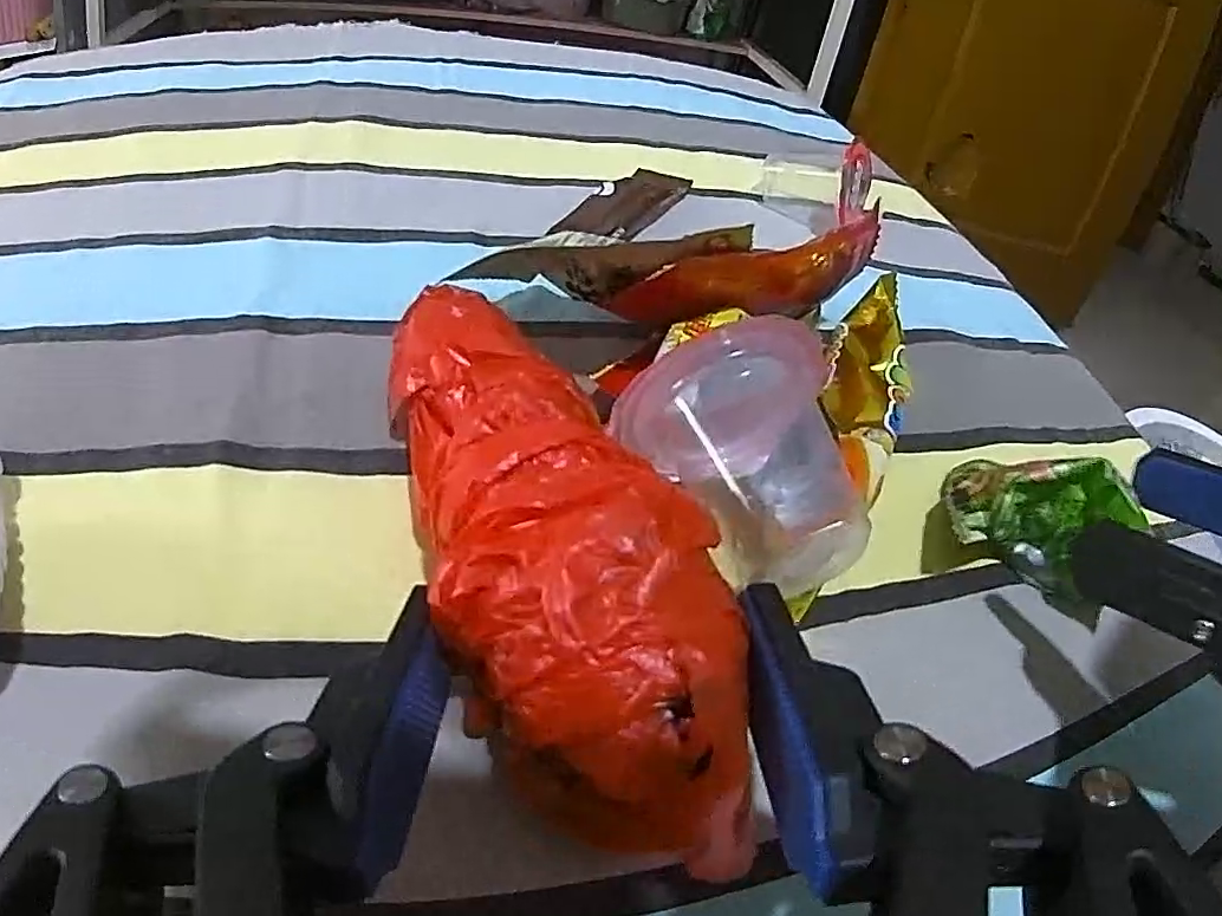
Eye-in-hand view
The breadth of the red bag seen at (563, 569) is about 45 mm.
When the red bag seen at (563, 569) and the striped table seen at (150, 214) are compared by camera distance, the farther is the striped table.
